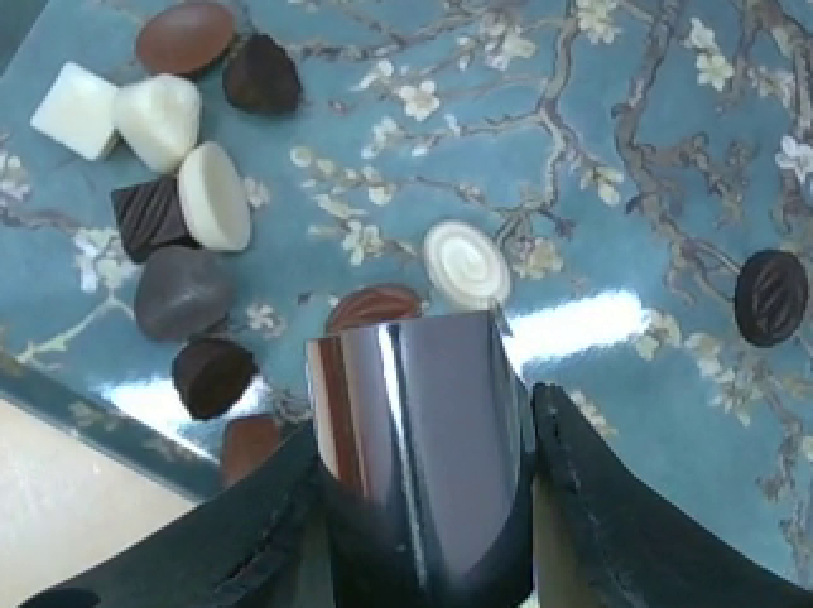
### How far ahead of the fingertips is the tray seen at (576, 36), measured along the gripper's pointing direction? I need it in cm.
Approximately 23.7 cm.

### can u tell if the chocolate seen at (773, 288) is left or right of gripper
Right.

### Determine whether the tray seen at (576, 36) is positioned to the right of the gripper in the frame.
Yes.

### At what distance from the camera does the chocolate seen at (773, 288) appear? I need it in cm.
Approximately 36.2 cm.

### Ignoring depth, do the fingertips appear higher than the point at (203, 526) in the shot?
Yes.

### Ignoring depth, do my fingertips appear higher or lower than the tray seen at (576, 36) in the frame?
Lower.

